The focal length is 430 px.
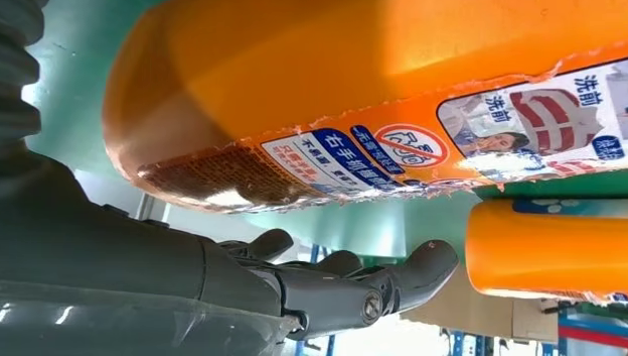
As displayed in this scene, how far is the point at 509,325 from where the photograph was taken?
2.189ft

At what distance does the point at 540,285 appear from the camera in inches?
11.89

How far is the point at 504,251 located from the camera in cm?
31.0

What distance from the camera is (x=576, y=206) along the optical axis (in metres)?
0.297

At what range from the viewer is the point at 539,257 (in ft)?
0.968

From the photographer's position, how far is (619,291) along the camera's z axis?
0.272 meters
